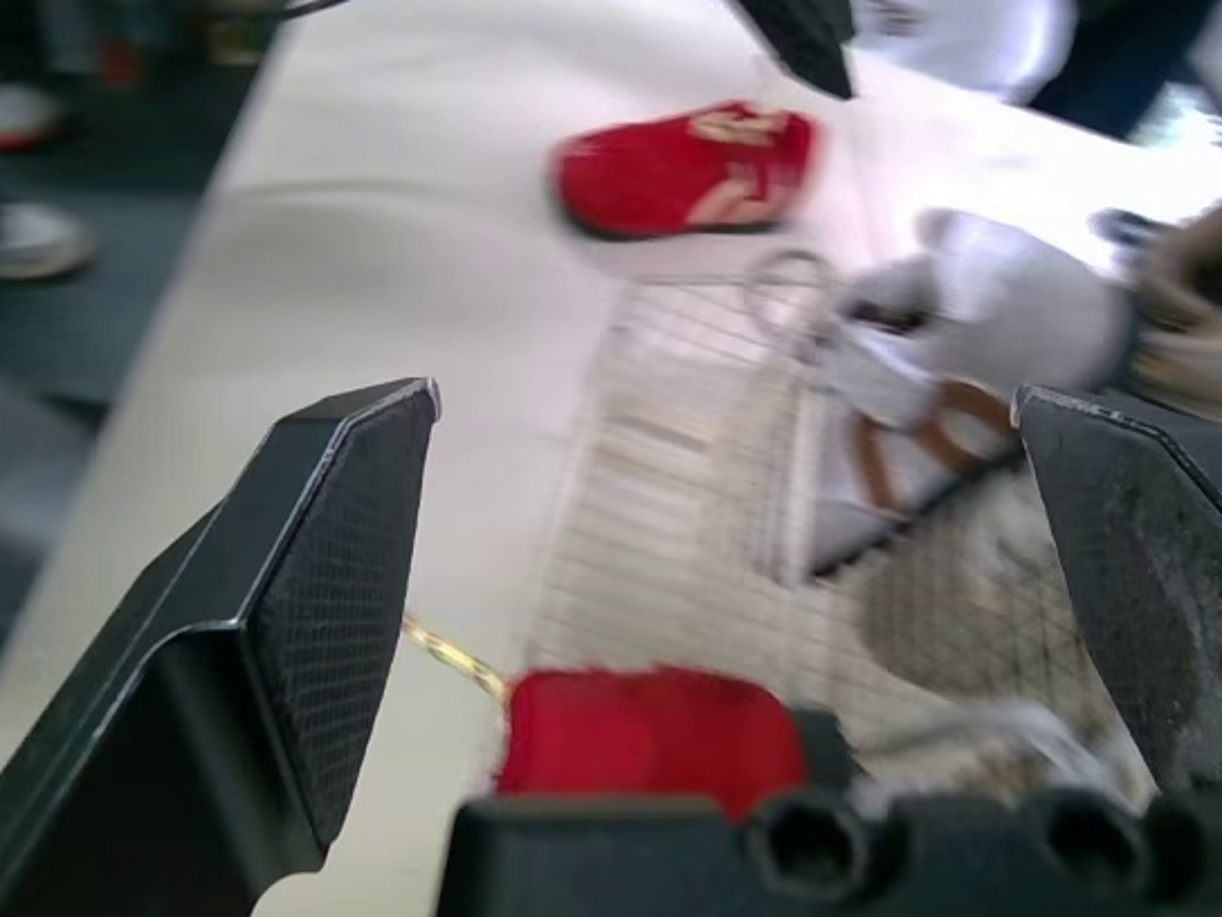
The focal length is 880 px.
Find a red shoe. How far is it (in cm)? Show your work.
Position in the image: (719, 169)
Opposite edges: (558, 178), (809, 163)
Size in pixels = sqrt((809 - 558)^2 + (178 - 163)^2) = 251 px
Real size: about 13.9 cm
Depth = focal length * real size / size in pixels = 880 * 13.9 / 251 = 48.7 cm
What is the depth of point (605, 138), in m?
0.449
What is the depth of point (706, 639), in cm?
34.2
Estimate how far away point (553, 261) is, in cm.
44.0
